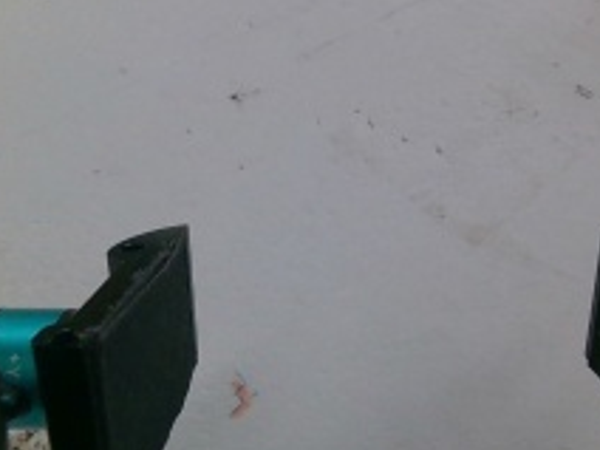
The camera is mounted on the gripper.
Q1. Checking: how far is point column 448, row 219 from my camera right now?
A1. 212 mm.

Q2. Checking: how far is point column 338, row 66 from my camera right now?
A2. 276 mm.

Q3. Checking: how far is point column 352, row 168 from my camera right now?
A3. 232 mm.

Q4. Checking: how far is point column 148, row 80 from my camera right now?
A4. 277 mm.

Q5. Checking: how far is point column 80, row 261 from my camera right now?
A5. 208 mm.

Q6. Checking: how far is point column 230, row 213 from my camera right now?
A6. 220 mm.

